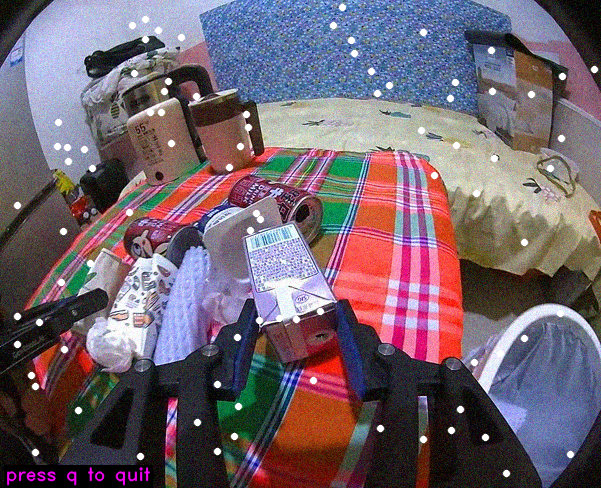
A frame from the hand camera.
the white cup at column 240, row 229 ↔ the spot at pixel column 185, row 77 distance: 383mm
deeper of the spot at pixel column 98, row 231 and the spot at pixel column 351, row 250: the spot at pixel column 98, row 231
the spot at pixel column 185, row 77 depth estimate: 311mm
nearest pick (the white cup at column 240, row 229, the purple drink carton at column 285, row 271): the purple drink carton
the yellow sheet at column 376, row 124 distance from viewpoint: 762mm
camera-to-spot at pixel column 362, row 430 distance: 97mm
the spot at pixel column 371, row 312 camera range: 152mm
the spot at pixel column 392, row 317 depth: 146mm
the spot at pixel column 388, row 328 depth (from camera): 141mm
